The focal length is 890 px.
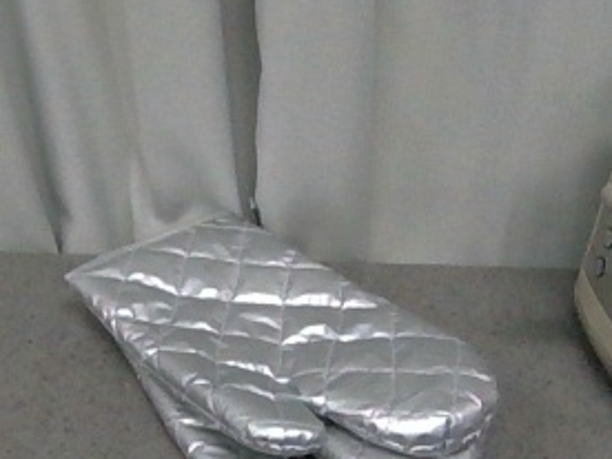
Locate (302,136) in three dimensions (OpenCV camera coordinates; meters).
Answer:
(-0.004, -0.064, 0.626)

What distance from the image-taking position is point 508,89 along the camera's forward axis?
639 millimetres

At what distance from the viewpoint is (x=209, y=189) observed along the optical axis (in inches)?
25.86

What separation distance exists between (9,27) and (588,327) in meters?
0.44

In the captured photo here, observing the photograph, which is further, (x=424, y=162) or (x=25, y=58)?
(x=424, y=162)

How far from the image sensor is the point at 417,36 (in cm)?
62.2

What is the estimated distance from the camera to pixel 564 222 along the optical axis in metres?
0.69

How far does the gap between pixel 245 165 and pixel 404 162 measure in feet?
0.39

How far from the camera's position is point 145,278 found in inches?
23.07

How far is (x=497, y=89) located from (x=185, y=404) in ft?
1.03

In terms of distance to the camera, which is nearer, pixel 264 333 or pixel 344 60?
pixel 264 333

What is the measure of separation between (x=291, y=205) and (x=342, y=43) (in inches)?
5.04

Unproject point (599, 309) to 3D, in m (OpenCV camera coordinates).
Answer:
(0.186, 0.052, 0.585)

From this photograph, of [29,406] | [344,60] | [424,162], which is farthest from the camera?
[424,162]

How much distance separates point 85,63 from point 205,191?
0.13m

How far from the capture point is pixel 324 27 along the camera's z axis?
0.58m

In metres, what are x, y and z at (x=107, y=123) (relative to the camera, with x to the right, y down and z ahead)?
(-0.146, -0.078, 0.643)

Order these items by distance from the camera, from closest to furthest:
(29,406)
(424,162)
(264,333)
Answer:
(29,406)
(264,333)
(424,162)

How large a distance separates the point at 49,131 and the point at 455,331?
32.3cm

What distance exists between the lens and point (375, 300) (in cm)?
58.3

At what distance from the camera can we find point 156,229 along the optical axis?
673 mm

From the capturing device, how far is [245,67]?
0.62 m
